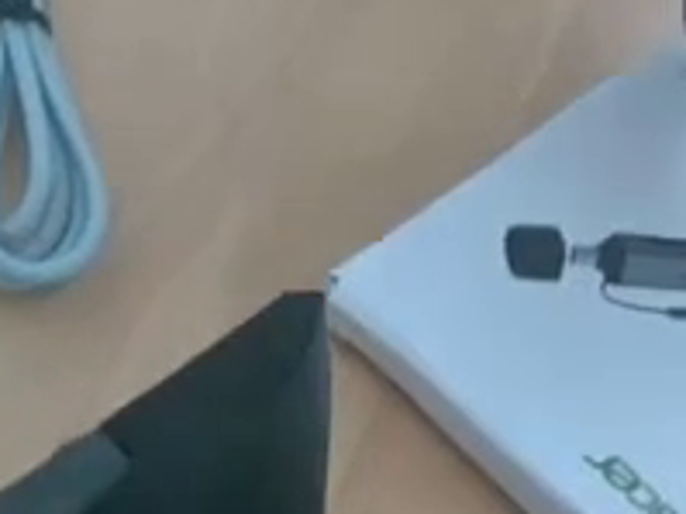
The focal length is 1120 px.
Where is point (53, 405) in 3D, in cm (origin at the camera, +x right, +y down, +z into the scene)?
(-4.9, 2.5, 20.3)

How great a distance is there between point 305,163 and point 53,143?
51 millimetres

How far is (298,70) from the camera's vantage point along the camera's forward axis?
256 mm

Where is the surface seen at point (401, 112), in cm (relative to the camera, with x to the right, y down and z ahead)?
(1.4, -3.3, 25.3)

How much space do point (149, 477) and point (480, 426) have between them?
13.1 cm

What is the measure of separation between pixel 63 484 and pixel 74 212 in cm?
14.8

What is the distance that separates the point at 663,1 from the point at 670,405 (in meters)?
0.132

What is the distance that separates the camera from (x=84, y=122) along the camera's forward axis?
23.8 centimetres

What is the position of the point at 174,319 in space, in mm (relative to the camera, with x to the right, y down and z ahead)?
(-31, 11, 216)

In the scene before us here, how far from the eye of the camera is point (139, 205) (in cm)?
22.9

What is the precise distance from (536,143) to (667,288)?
42 mm

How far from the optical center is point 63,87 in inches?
8.92

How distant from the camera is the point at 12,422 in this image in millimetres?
200

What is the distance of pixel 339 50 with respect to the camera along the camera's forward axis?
0.856 feet

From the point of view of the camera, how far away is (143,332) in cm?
21.3

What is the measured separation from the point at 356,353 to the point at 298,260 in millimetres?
23

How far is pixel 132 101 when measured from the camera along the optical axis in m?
0.243

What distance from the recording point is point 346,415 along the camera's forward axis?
21.0cm
